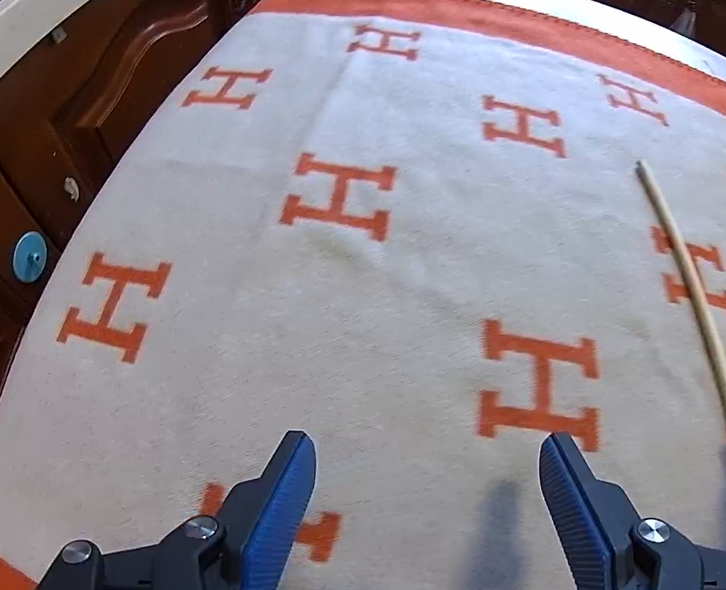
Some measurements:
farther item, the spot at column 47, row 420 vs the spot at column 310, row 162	spot at column 310, row 162
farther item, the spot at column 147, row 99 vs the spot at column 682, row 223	spot at column 147, row 99
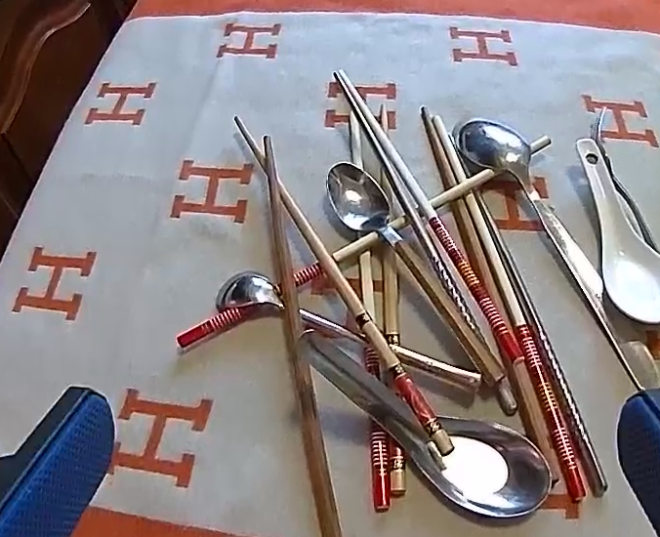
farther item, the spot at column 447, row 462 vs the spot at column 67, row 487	spot at column 447, row 462
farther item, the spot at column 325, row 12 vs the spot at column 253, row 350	spot at column 325, row 12
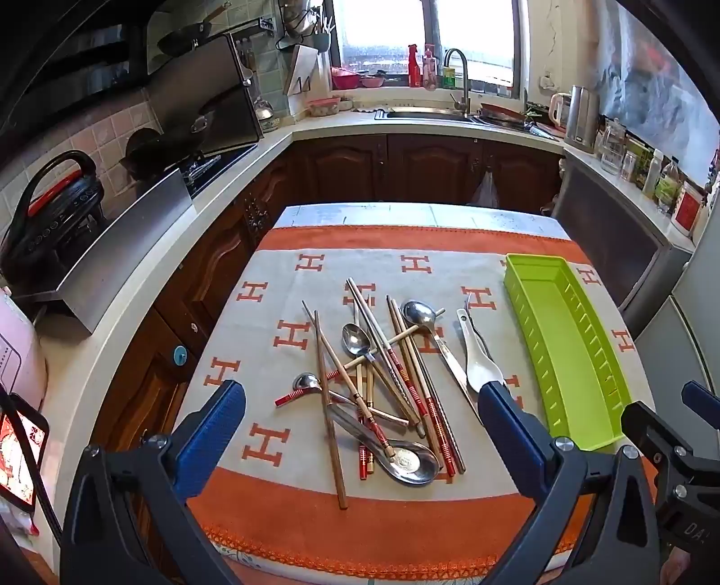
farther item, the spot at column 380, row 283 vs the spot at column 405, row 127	spot at column 405, row 127
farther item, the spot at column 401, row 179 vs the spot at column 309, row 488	spot at column 401, row 179
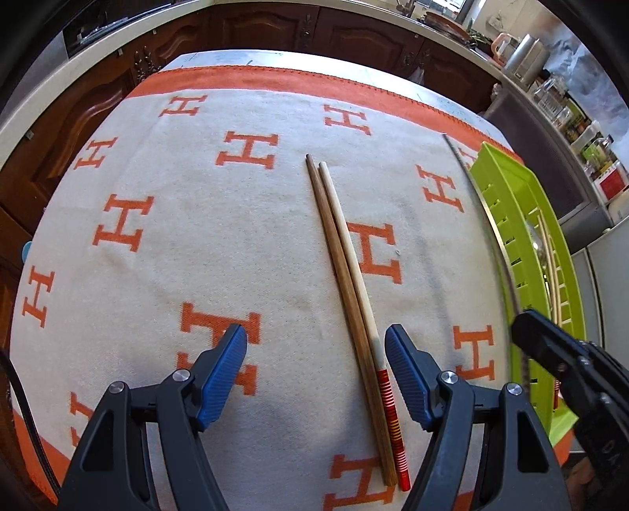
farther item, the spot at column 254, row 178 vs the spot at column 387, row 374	spot at column 254, row 178
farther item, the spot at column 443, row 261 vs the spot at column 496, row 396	spot at column 443, row 261
